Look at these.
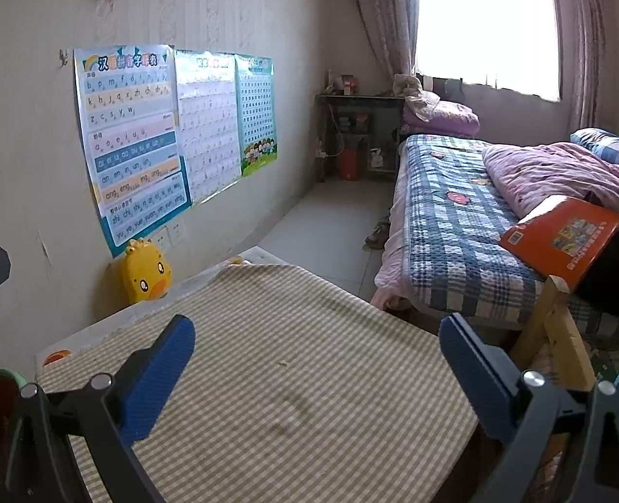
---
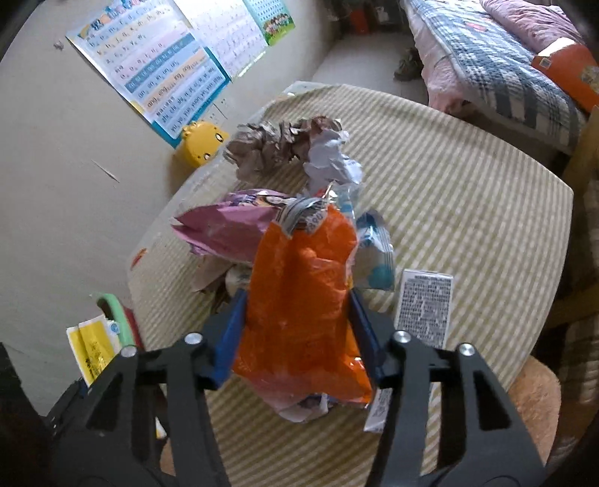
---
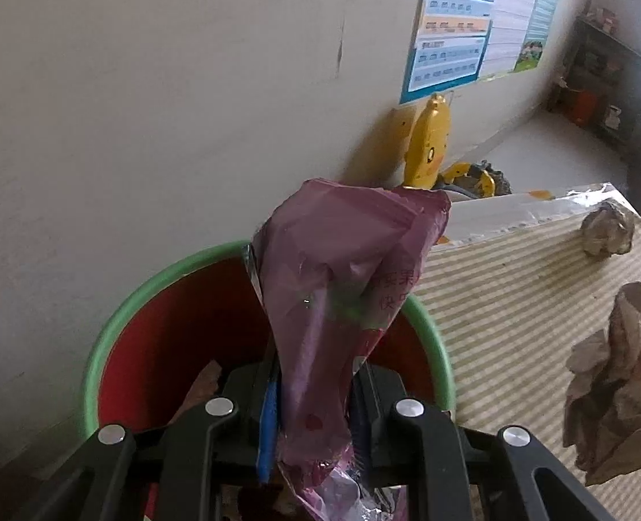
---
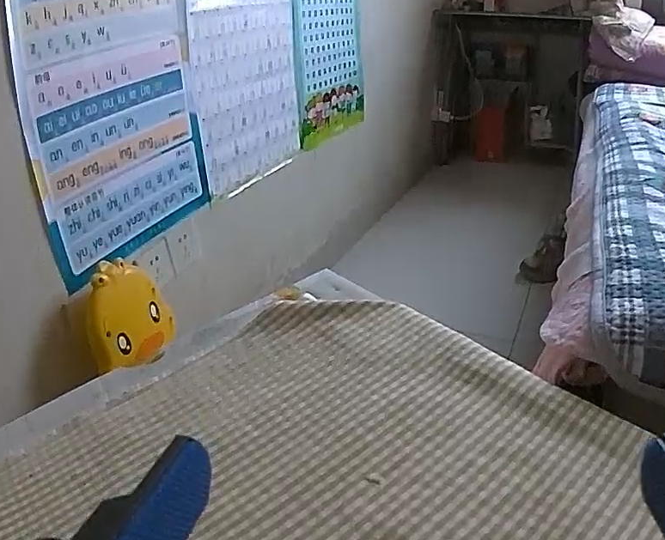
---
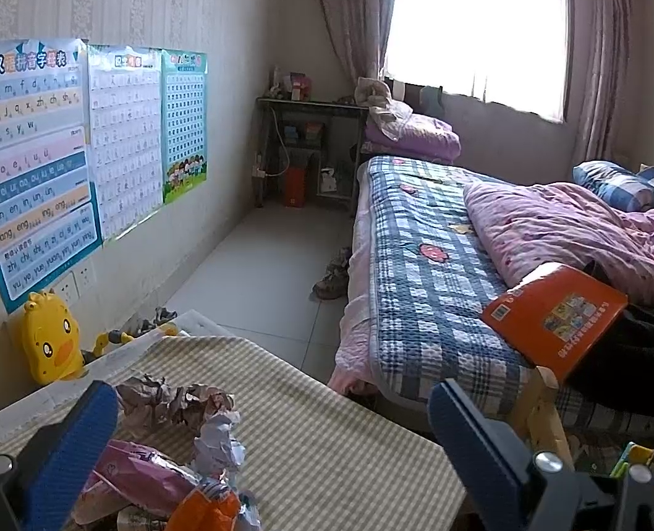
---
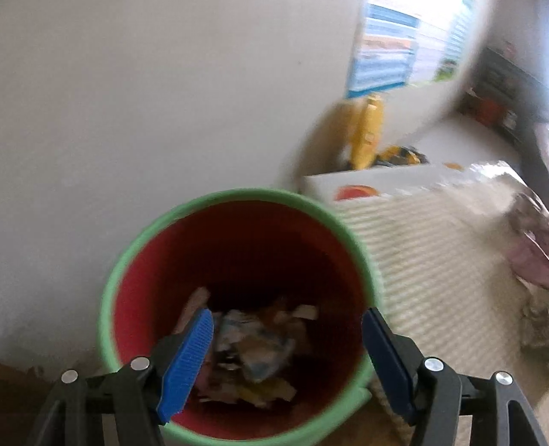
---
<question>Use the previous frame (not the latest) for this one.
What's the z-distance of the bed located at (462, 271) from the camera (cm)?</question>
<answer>84.1 cm.</answer>
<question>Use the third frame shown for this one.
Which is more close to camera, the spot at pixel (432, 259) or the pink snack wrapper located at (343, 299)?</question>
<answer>The pink snack wrapper located at (343, 299).</answer>
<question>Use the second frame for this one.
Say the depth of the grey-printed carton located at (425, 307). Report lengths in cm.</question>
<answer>12.2 cm.</answer>
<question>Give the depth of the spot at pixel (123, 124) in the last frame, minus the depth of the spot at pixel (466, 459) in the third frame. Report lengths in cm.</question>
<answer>23.3 cm.</answer>
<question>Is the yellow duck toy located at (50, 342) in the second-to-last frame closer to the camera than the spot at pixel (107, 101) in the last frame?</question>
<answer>No.</answer>
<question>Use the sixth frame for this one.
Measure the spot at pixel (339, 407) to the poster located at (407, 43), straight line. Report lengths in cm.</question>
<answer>94.9 cm.</answer>
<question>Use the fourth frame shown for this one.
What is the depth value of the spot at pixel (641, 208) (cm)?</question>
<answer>62.4 cm.</answer>
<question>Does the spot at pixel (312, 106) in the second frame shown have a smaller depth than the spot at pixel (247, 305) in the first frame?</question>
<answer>Yes.</answer>
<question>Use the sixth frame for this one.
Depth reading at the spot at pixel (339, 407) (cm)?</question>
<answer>14.6 cm.</answer>
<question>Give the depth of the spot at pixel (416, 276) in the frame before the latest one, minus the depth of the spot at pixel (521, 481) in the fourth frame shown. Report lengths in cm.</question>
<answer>44.3 cm.</answer>
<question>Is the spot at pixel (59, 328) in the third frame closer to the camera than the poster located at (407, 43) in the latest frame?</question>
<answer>Yes.</answer>
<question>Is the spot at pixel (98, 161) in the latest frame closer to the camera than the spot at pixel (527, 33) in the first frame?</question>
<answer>Yes.</answer>
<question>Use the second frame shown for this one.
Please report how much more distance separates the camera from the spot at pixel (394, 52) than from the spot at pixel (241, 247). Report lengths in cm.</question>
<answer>96.0 cm.</answer>
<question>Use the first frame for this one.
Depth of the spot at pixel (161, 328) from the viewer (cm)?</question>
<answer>43.7 cm.</answer>
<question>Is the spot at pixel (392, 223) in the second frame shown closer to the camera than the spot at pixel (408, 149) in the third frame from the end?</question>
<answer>Yes.</answer>
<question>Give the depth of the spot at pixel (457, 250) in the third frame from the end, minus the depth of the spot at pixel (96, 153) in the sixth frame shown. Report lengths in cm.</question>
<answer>134.1 cm.</answer>
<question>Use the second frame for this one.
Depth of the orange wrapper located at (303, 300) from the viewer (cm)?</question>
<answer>10.0 cm.</answer>
